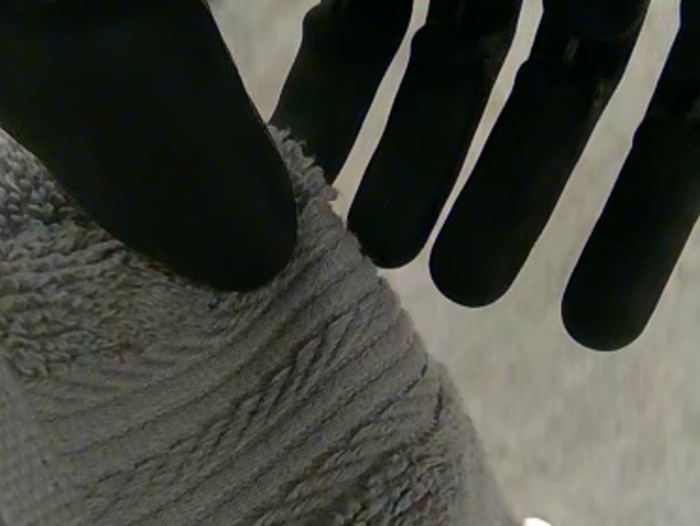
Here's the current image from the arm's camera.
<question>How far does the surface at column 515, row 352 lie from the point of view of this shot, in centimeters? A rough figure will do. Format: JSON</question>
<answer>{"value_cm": 70}</answer>
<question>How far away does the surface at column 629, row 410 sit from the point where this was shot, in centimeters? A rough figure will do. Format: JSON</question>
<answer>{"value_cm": 64}</answer>
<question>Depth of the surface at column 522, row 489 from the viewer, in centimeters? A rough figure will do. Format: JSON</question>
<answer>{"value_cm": 67}</answer>
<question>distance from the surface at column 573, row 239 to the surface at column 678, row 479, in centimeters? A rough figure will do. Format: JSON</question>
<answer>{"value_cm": 24}</answer>
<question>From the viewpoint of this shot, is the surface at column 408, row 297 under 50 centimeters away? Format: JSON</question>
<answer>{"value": false}</answer>
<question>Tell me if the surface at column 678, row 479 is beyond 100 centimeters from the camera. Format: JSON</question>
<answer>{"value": false}</answer>
